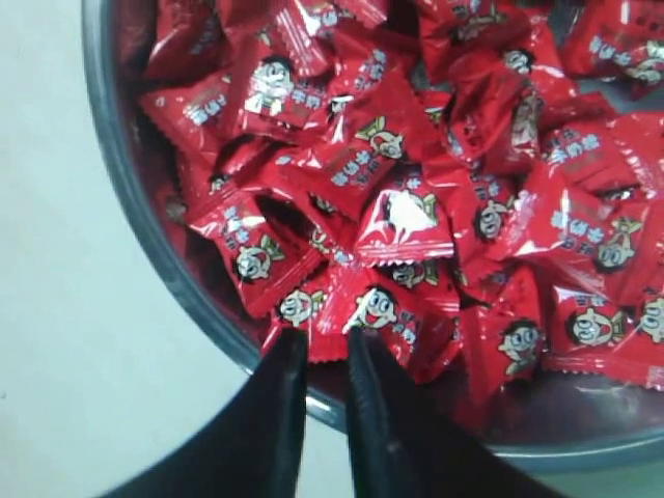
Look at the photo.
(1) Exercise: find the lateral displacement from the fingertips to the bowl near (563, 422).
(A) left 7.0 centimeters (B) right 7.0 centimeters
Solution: (B)
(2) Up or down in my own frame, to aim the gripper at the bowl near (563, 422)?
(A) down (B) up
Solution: (A)
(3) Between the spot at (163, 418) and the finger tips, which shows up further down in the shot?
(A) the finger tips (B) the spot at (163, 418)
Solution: (B)
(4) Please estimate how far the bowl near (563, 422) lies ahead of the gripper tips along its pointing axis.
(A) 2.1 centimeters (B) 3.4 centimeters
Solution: (A)
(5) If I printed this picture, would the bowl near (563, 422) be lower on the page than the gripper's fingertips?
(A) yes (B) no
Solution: (A)
